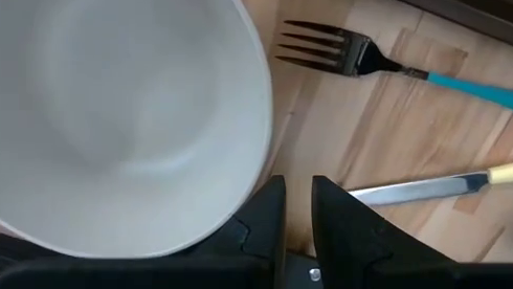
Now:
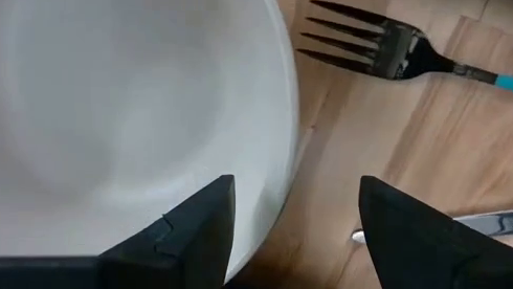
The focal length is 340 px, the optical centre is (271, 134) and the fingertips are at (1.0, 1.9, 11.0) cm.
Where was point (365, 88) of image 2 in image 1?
[331, 83]
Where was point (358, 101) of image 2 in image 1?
[325, 93]
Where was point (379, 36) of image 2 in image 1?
[340, 43]
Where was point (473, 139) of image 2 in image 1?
[415, 122]
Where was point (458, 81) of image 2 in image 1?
[401, 77]
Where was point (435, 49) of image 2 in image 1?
[382, 53]
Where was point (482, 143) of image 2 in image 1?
[421, 125]
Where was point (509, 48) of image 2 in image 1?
[439, 51]
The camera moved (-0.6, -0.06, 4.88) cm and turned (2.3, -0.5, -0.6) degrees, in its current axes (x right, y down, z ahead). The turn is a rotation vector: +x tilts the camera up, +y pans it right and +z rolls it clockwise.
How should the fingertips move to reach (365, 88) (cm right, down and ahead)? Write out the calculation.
In image 1: (331, 83)
Lens distortion: small
Without the rotation = (331, 83) rotated by (-2.3, 0.5, 0.6) degrees = (334, 97)
Shift in x = 334 - 365 = -31 px
Pixels from centre = 334 - 271 = 63 px
Depth = (focal length * move right - pixels from centre * move ahead) / shift = (340 * (-0.6) - 63 * 4.88) / (-31) = (-204 - 307.44) / (-31) = -511.44 / (-31) = 16.5 cm
Right of the camera = (x - centre x) * depth / focal length = (365 - 271) * 16.5 / 340 = 4.6 cm
Down from the camera = (y - centre y) * depth / focal length = (88 - 134) * 16.5 / 340 = -2.2 cm
From the fingertips = (right, down, depth) - fingertips = (4.6, -2.2, 16.5) - (1.0, 1.9, 11.0) = (3.6, -4.1, 5.5) cm
Between the fingers? no
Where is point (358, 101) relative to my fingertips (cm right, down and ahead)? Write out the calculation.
In image 1: (325, 93)
Lens distortion: small
Without the rotation = (325, 93) rotated by (-2.3, 0.5, 0.6) degrees = (328, 107)
Shift in x = 328 - 358 = -30 px
Pixels from centre = 328 - 271 = 57 px
Depth = (focal length * move right - pixels from centre * move ahead) / shift = (340 * (-0.6) - 57 * 4.88) / (-30) = (-204 - 278.16) / (-30) = -482.16 / (-30) = 16.1 cm
Right of the camera = (x - centre x) * depth / focal length = (358 - 271) * 16.1 / 340 = 4.1 cm
Down from the camera = (y - centre y) * depth / focal length = (101 - 134) * 16.1 / 340 = -1.6 cm
From the fingertips = (right, down, depth) - fingertips = (4.1, -1.6, 16.1) - (1.0, 1.9, 11.0) = (3.1, -3.5, 5.1) cm
Between the fingers? no
